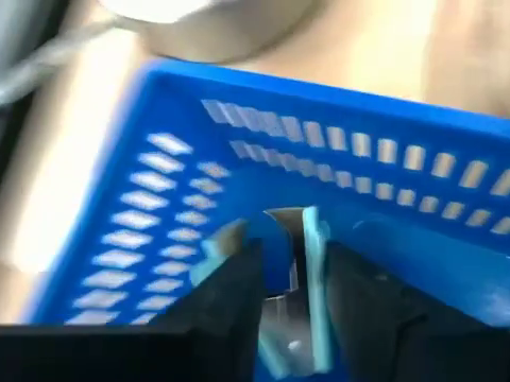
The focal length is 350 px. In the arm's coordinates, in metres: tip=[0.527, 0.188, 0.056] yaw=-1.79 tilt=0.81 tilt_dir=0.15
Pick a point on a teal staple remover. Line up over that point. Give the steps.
Teal staple remover: at (311, 278)
Where the gripper would land: (296, 256)
Error right in the picture ≈ 0.005 m
Error up in the picture ≈ -0.007 m
Picture right, in the arm's axes = (cos(yaw), sin(yaw)) = (cos(-1.79), sin(-1.79)) = (-0.217, -0.976)
Picture up, in the arm's axes = (-sin(yaw), cos(yaw)) = (0.976, -0.217)
Move = error right × picture right + error up × picture up = 0.005 × (-0.217, -0.976) + (-0.007) × (0.976, -0.217) = (-0.008, -0.003) m
New position = tip + move = (0.527, 0.188) + (-0.008, -0.003) = (0.519, 0.185) m
Distance to move = √((-0.008)² + (-0.003)²) = 0.009 m
Lined up to begin with (within 0.02 m)? 0.009 < 0.02, so yes
